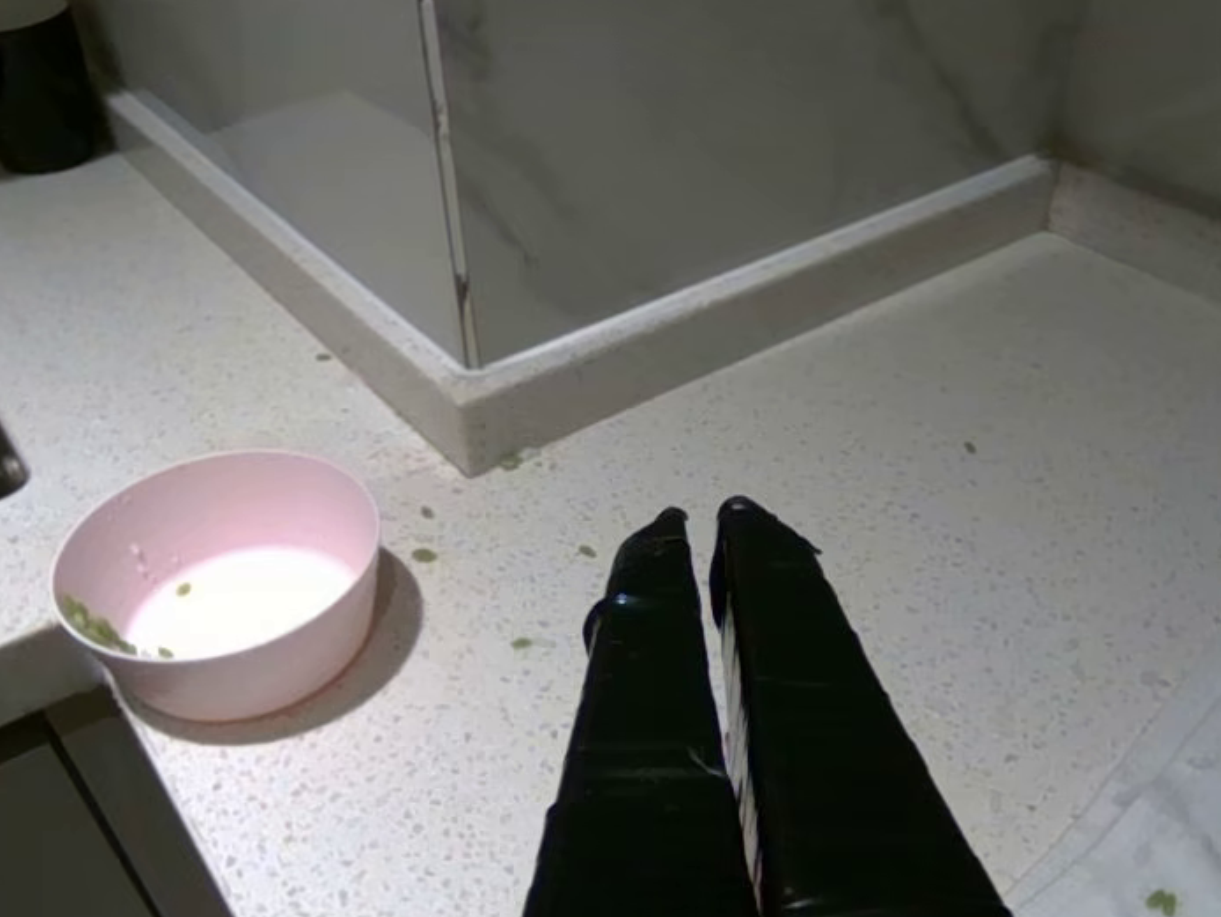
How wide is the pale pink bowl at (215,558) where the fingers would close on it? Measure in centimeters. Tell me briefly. Roughly 12 cm.
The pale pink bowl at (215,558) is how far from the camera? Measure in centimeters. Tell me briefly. Roughly 48 cm.
